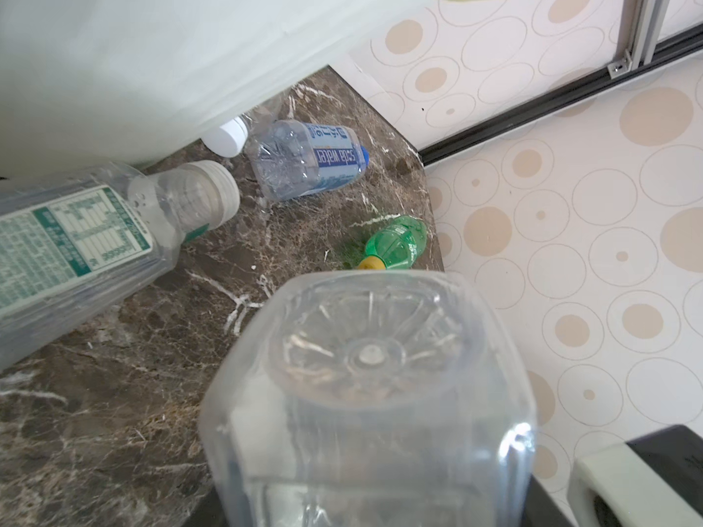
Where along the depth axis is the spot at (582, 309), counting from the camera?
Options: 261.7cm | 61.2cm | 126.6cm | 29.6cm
61.2cm
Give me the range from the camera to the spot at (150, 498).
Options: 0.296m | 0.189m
0.189m
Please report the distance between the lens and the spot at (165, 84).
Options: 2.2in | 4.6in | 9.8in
4.6in
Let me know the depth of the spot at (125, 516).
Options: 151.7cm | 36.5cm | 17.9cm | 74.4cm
17.9cm
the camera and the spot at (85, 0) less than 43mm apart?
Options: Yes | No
No
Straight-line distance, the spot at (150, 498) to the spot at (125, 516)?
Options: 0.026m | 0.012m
0.012m
